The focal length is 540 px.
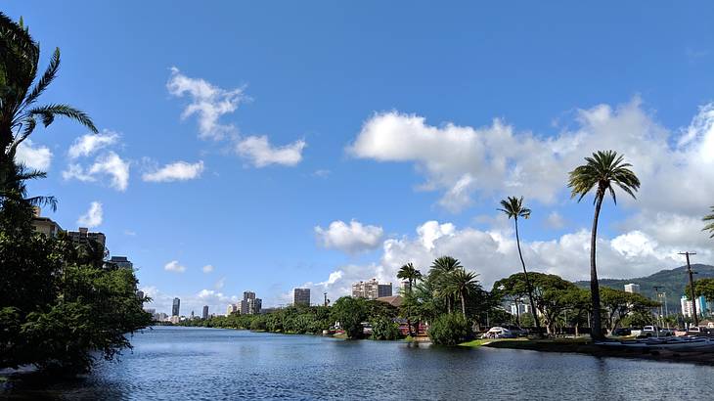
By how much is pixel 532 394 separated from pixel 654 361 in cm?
2862

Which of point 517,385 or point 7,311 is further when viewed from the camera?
point 517,385

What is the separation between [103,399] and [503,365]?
37.0 metres

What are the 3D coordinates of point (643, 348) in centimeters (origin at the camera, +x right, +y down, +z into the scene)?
(3294, 1706, 6262)

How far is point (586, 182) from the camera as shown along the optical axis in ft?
248

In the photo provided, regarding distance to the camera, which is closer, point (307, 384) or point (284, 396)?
point (284, 396)

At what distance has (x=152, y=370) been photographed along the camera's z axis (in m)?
55.7

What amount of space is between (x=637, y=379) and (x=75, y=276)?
45.1 m

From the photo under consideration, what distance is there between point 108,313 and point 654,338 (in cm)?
6360

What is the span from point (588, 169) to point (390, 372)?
43.1 m

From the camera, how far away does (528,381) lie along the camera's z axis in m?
40.9

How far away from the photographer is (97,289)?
5000 centimetres

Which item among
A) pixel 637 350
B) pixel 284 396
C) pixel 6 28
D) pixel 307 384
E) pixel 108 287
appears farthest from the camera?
pixel 637 350

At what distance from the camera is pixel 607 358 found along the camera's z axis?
60250 millimetres

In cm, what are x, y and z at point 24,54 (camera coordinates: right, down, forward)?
(-1767, -778, 2894)

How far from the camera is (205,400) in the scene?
3450cm

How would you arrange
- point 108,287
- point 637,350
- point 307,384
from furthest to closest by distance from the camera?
point 637,350 → point 108,287 → point 307,384

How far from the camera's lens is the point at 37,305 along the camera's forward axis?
32.1 metres

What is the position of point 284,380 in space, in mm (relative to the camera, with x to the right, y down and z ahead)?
(-6163, 15262, 46000)

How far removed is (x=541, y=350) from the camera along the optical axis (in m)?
75.5

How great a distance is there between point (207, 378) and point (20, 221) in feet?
76.1

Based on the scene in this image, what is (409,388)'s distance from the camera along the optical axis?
3900 cm

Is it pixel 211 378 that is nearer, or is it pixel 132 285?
pixel 211 378
